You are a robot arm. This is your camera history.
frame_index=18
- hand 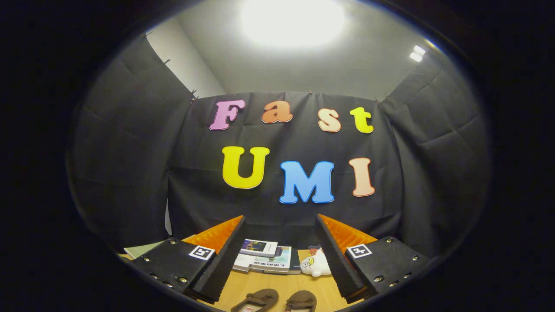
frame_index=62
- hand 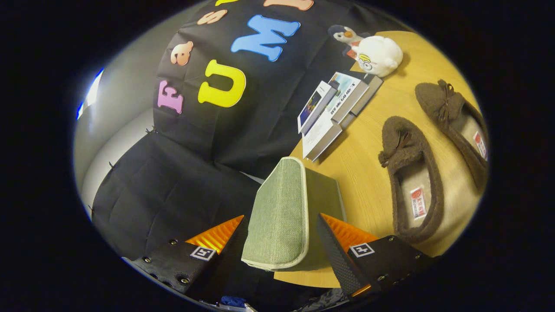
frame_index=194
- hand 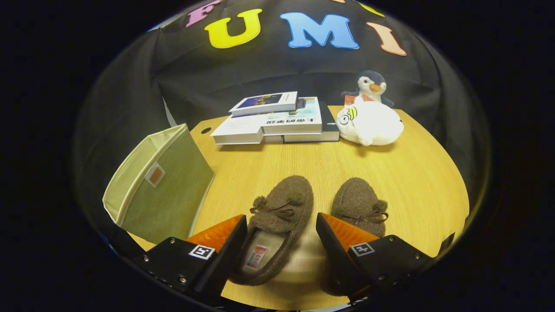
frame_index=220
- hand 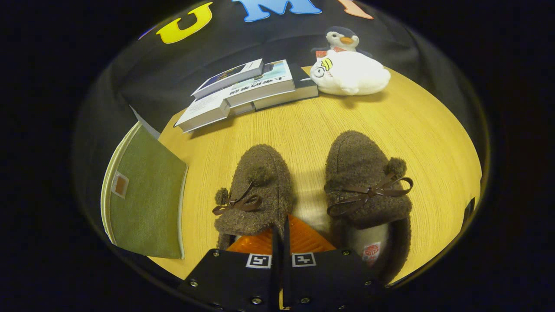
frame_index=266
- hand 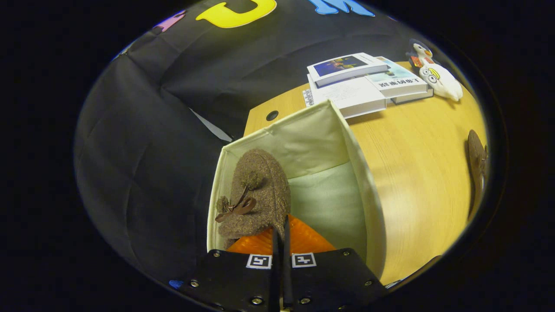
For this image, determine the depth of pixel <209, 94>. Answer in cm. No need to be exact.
Pixel <209, 94> sits 60 centimeters from the camera.
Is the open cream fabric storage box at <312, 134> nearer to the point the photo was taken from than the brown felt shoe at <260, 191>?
no
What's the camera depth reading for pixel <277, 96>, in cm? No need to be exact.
The z-distance from the camera to pixel <277, 96> is 57 centimeters.
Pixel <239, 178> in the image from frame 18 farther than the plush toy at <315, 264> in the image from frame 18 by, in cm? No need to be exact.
The distance from the camera to pixel <239, 178> in the image from frame 18 exceeds that to the plush toy at <315, 264> in the image from frame 18 by 50 centimeters.
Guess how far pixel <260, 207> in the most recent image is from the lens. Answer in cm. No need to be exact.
The distance between the camera and pixel <260, 207> in the most recent image comes out to 12 centimeters.
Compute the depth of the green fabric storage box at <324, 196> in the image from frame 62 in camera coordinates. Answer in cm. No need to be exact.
The picture puts the green fabric storage box at <324, 196> in the image from frame 62 at a depth of 29 centimeters.
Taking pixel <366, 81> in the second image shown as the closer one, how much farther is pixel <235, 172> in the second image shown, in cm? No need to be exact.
The depth gap between pixel <366, 81> in the second image shown and the farther pixel <235, 172> in the second image shown is 76 centimeters.
